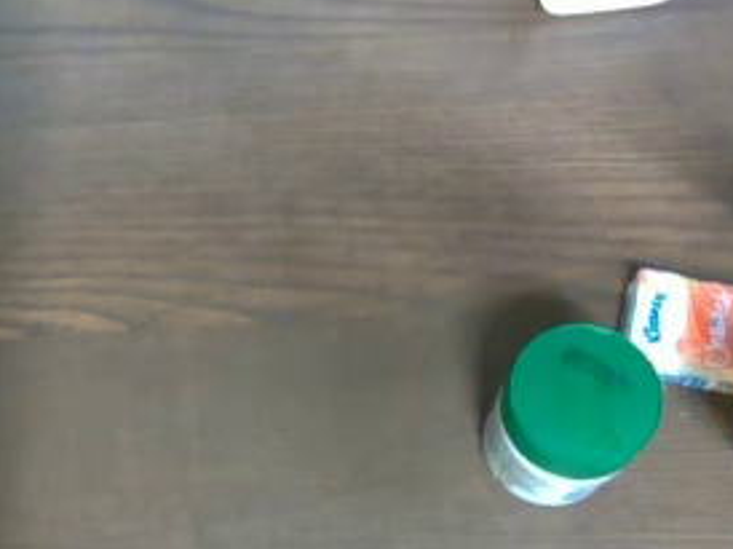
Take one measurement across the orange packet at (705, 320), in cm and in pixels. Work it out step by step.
Real size ≈ 5.6 cm
Opposite edges: (693, 387), (712, 282)
Size in pixels = sqrt((712 - 693)^2 + (387 - 282)^2) = 107 px
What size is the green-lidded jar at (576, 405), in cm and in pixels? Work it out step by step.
Real size ≈ 8.9 cm
Opposite edges: (502, 481), (636, 346)
Size in pixels = sqrt((636 - 502)^2 + (481 - 346)^2) = 190 px
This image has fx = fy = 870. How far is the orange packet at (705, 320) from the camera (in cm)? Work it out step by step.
Depth = focal length * real size / size in pixels = 870 * 5.6 / 107 = 45.5 cm
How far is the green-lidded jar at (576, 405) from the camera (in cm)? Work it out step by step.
Depth = focal length * real size / size in pixels = 870 * 8.9 / 190 = 40.8 cm
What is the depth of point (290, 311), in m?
0.492
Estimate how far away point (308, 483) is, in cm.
46.0
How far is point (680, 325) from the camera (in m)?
0.445
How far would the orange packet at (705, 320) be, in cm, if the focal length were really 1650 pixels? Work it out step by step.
Depth = focal length * real size / size in pixels = 1650 * 5.6 / 107 = 86.4 cm
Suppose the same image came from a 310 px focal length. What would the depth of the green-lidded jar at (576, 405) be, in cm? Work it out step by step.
Depth = focal length * real size / size in pixels = 310 * 8.9 / 190 = 14.5 cm
